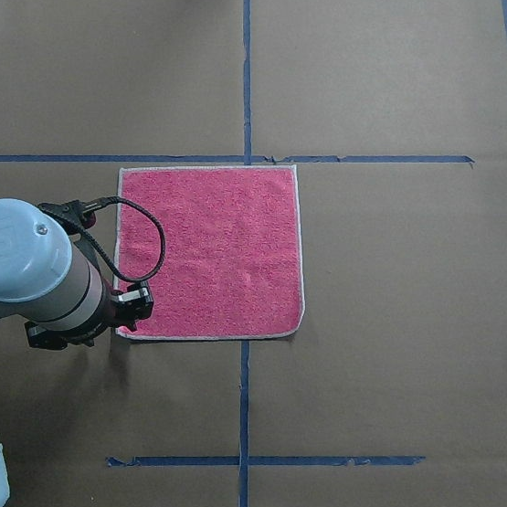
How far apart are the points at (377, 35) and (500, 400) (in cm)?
55.5
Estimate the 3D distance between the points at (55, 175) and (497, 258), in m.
0.612
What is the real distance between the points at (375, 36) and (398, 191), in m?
0.259
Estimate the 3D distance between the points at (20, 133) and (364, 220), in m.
0.498
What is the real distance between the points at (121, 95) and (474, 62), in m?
0.527
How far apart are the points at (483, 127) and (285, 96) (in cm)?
29.0
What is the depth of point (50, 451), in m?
0.758
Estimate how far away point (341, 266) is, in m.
0.843
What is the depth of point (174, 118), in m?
0.922
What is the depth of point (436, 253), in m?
0.854
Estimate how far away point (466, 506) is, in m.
0.740
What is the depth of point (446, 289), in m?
0.829
